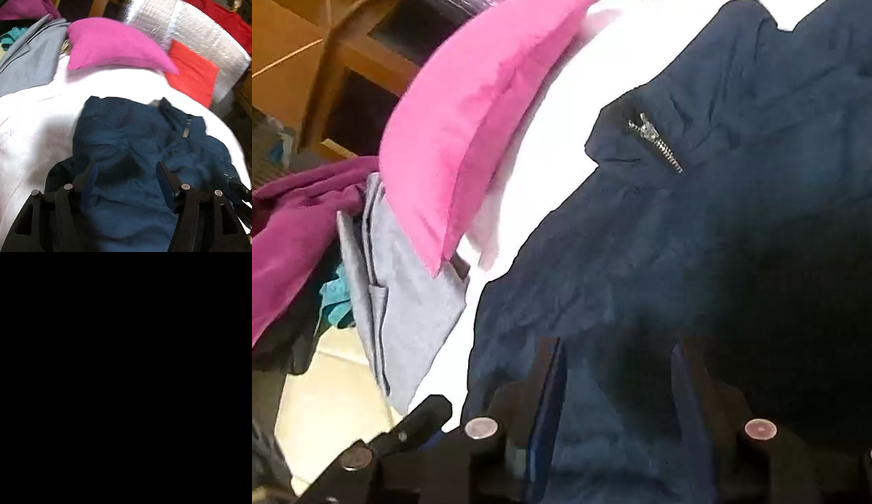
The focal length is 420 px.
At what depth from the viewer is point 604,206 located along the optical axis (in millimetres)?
330

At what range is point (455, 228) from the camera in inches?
20.01

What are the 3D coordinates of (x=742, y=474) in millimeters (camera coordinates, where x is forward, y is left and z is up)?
(67, -33, -43)

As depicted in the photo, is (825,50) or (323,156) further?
(323,156)

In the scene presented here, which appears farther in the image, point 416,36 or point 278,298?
point 416,36

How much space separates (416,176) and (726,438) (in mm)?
493

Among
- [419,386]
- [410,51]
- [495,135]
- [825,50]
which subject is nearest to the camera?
[825,50]

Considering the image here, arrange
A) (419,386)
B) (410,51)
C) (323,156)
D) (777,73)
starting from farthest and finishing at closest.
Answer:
(323,156)
(410,51)
(419,386)
(777,73)

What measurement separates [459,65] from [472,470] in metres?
0.49

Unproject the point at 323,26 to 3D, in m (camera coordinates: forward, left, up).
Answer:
(0.710, 0.530, 0.470)

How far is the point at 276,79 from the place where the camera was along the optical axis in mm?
807

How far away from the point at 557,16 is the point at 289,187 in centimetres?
77.5

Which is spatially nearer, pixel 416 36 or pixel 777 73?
pixel 777 73

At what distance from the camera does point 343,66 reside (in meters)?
0.77

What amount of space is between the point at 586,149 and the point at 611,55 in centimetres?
20.1

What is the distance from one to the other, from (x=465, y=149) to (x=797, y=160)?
0.38 m

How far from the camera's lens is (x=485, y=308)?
1.251ft

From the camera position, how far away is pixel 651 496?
0.20 m

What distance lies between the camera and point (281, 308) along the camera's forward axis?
637mm

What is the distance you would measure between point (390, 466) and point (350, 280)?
729mm

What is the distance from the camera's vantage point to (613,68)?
0.45 meters

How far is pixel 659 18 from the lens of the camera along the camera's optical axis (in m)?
0.46

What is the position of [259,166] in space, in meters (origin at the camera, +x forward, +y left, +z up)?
(3.456, 3.143, 0.812)
